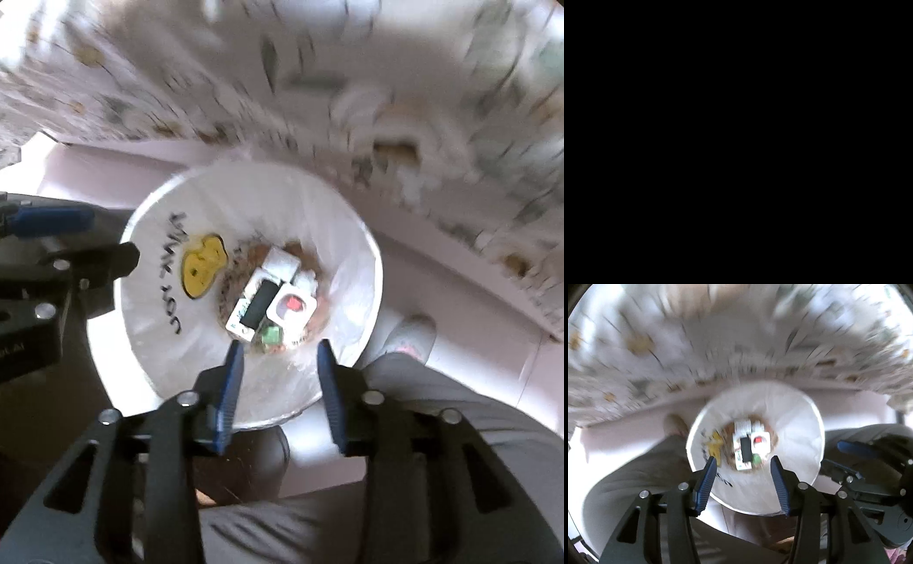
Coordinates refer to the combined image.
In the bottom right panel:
Along the camera's viewing axis, the white-lined bin at (x=800, y=434) is 313 mm out.
The direct distance between the white-lined bin at (x=800, y=434) and the spot at pixel (x=735, y=408) works out to 165 mm.
The range from the camera to the patterned cloth at (x=676, y=366) is 118 mm.
The distance from the patterned cloth at (x=676, y=366) to the spot at pixel (x=784, y=310) is 108 mm.
In camera coordinates, the spot at pixel (x=721, y=468) has a depth of 356 mm.
